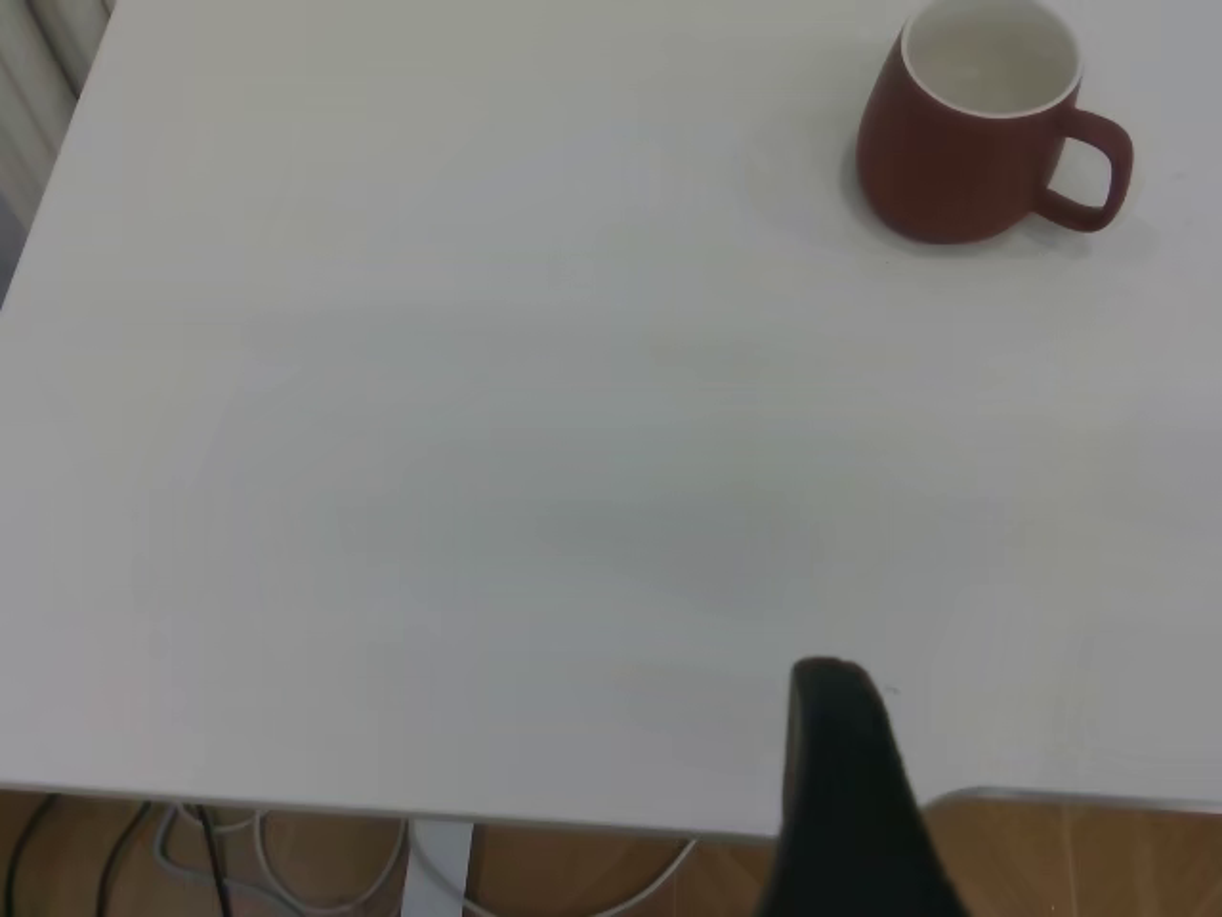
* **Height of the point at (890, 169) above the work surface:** 3.6cm.
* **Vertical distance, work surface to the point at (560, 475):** 0.0cm.
